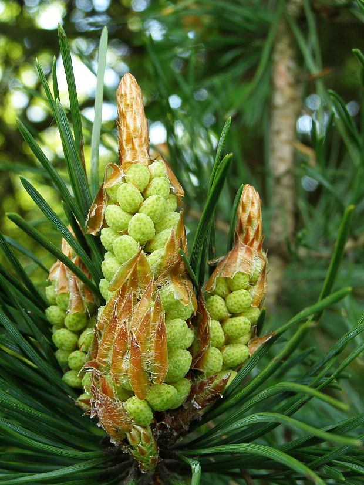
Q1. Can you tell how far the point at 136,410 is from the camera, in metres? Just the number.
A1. 0.111

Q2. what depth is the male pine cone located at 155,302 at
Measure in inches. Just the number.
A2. 4.3

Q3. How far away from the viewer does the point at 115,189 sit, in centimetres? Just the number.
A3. 11.6

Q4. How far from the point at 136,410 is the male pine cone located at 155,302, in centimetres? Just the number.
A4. 1.8

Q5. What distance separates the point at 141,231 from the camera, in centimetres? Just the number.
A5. 11.1

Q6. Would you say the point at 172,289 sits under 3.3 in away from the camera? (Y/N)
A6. N

